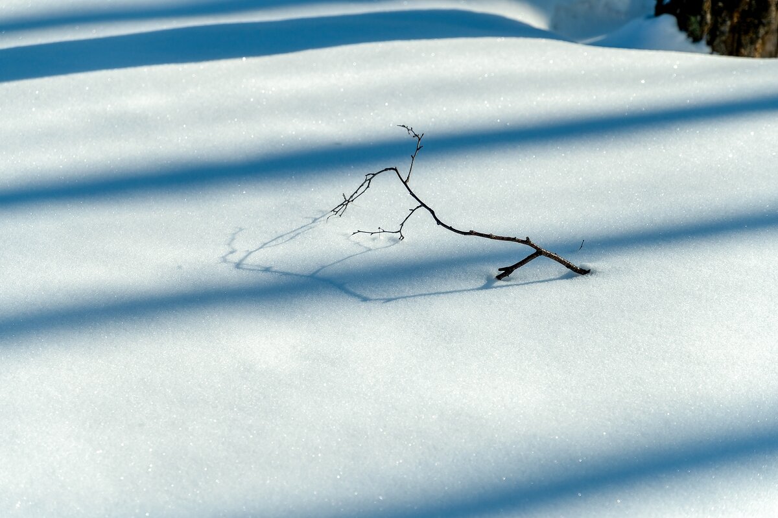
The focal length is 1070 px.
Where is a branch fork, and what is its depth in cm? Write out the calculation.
Location: (439, 222)
Edge pixels: (362, 180), (584, 273)
Apparent span = sqrt((584 - 362)^2 + (273 - 180)^2) = 241 px
Actual span: about 32.0 cm
Distance = focal length * actual span / apparent span = 1070 * 32.0 / 241 = 142.1 cm
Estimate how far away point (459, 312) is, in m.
1.35
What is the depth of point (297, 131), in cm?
172.2
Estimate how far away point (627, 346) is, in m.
1.29
